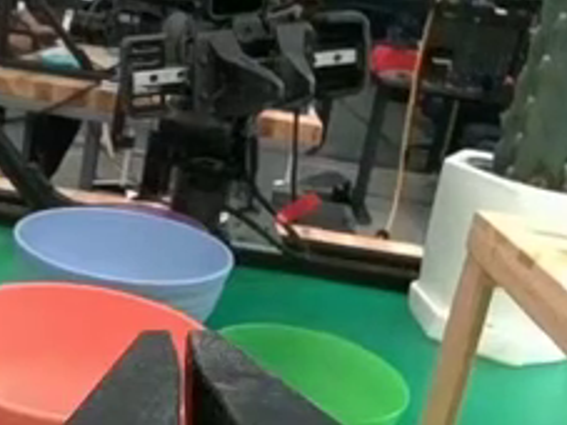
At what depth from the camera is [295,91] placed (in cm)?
55.0

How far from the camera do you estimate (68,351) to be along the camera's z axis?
44.5 centimetres

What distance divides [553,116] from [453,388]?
35.0 cm

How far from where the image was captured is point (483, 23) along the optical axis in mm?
4922

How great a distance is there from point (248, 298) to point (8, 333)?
296 mm

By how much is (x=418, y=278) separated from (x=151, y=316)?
1.149 ft

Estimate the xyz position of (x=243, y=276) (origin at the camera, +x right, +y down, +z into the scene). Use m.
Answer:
(-0.040, 0.058, 0.753)

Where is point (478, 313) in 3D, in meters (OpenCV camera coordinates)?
(0.079, 0.043, 0.369)

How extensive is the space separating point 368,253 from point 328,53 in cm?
28.8

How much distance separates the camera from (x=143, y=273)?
0.602m

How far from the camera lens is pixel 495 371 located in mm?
656

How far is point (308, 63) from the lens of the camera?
57.0cm

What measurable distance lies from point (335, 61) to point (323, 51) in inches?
0.54

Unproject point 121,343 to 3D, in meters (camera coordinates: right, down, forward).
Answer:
(-0.091, 0.073, 0.448)

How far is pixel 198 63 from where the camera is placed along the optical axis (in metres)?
0.574

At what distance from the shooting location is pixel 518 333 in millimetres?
675

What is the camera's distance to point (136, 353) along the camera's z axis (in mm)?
95
